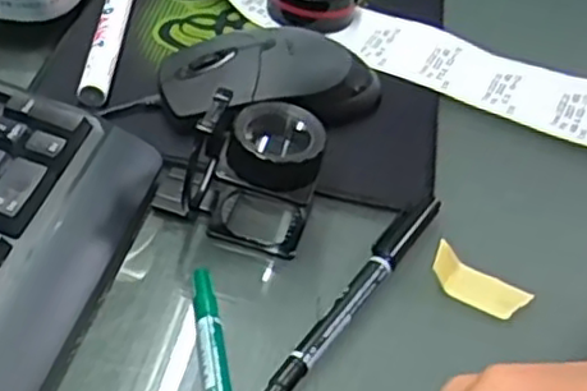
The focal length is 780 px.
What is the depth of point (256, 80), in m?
0.376
